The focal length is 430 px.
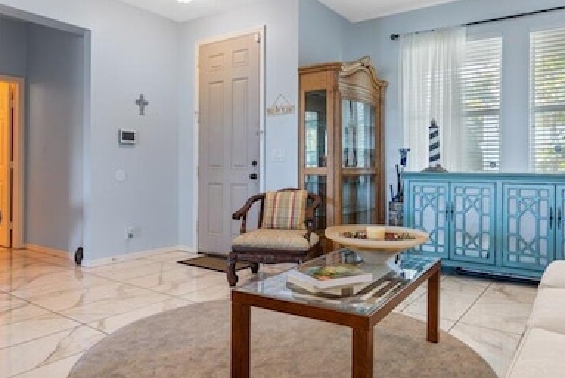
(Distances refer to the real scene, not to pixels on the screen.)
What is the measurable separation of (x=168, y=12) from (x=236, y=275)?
300 cm

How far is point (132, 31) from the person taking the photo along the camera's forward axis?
4489 mm

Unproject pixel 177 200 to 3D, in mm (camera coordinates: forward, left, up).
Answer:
(5075, 1249, -124)

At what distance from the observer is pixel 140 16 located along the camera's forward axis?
4.57 m

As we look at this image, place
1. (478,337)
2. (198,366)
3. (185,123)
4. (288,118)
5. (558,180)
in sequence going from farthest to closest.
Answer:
(185,123), (288,118), (558,180), (478,337), (198,366)

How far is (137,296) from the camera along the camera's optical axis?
3325mm

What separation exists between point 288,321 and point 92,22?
3.40 meters

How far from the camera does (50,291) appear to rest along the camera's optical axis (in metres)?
3.42

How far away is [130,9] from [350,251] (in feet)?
11.8

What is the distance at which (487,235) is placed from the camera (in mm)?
3779

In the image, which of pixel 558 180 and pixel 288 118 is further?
pixel 288 118

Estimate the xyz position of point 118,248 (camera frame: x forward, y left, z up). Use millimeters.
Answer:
(4459, 1709, -615)

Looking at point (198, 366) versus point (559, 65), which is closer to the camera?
point (198, 366)

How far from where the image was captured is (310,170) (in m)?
4.07

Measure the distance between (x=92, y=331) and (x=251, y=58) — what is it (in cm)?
300

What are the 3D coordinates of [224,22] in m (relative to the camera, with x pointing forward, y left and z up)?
(4.61, 0.64, 1.84)

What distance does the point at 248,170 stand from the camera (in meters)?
4.51

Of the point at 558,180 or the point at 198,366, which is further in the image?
the point at 558,180

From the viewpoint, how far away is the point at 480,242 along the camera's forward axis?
12.5 feet

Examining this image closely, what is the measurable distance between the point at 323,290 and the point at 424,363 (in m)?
0.83

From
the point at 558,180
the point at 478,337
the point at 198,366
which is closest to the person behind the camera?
the point at 198,366

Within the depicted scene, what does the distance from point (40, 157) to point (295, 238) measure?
3319mm

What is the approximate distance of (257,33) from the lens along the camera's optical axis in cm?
435
